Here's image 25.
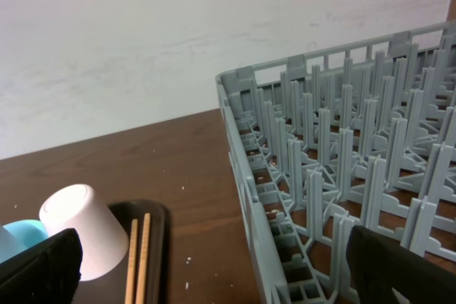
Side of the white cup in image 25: left.
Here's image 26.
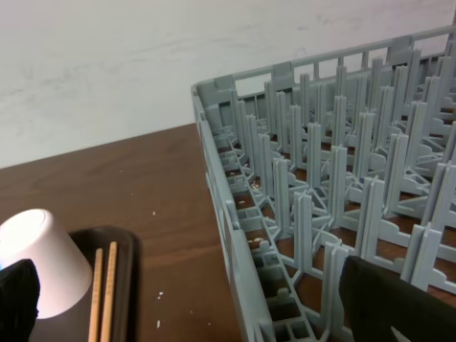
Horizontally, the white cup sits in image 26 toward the left.
